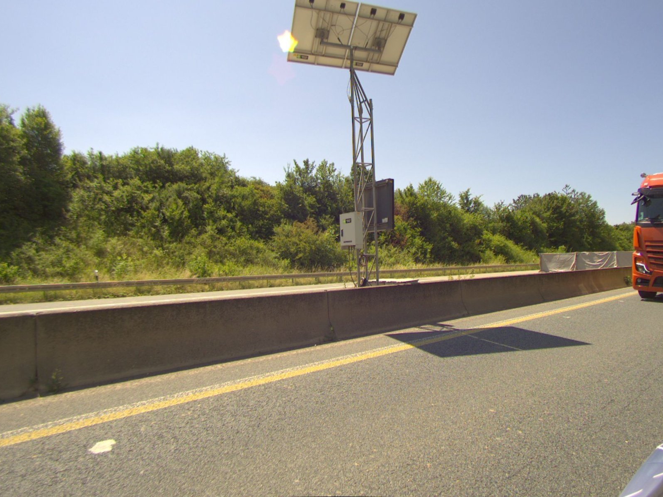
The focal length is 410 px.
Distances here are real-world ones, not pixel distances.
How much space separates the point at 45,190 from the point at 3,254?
6.02 metres

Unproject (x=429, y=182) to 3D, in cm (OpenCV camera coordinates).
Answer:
(1236, -809, 5155)

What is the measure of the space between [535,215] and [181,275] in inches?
2399

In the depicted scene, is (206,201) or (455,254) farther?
(455,254)

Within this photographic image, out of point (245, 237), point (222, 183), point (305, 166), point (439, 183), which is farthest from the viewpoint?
point (439, 183)

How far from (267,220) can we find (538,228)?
2032 inches

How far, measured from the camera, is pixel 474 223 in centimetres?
5399

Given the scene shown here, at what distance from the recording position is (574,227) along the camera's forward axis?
73.0m

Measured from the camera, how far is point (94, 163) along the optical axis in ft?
107

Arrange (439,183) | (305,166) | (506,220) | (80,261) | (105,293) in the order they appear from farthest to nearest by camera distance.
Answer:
(506,220)
(439,183)
(305,166)
(80,261)
(105,293)

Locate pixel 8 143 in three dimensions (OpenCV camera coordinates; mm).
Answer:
(-21675, -6766, 28008)

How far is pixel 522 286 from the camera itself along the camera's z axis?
37.2ft

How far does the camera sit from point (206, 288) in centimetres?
2385

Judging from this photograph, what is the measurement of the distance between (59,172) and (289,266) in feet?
58.0

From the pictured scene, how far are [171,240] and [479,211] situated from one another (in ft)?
142

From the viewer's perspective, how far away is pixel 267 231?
3609cm

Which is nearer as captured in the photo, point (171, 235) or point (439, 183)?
point (171, 235)

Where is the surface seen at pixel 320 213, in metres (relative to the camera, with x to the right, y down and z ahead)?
(-1.13, -3.40, 41.21)

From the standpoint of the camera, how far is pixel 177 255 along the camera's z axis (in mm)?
28477

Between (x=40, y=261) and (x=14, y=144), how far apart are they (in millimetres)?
7716

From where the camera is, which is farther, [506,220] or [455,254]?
[506,220]

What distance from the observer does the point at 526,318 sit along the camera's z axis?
8.64 metres

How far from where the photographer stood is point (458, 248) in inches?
1900
